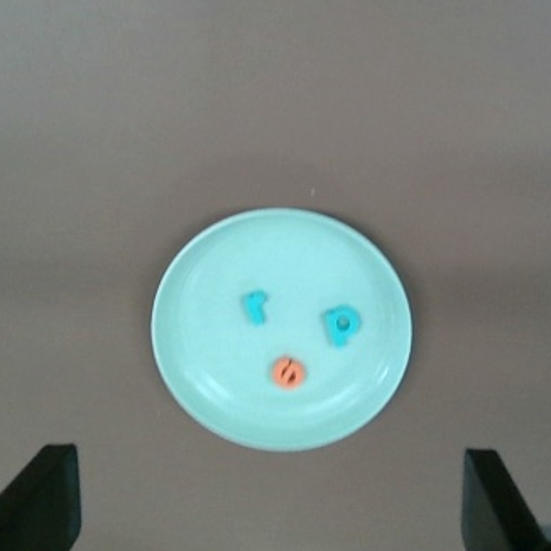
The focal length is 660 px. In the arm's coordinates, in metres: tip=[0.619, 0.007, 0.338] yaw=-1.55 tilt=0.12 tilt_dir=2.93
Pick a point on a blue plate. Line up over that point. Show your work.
Blue plate: pixel (279, 320)
Spot straight below the gripper: (313, 200)
Gap right in the picture ≈ -0.028 m
Gap up in the picture ≈ -0.095 m
Picture right, in the arm's axes = (cos(yaw), sin(yaw)) = (cos(-1.55), sin(-1.55)) = (0.021, -1.000)
Picture up, in the arm's axes = (-sin(yaw), cos(yaw)) = (1.000, 0.021)
Move = gap right · picture right + gap up · picture up = -0.028 · (0.021, -1.000) + (-0.095) · (1.000, 0.021) = (-0.096, 0.026) m
New position = tip + move = (0.619, 0.007) + (-0.096, 0.026) = (0.523, 0.033) m
Length of the move = √((-0.096)² + 0.026²) = 0.099 m
Lined up before moving (within 0.02 m)? 0.099 ≥ 0.02, so no
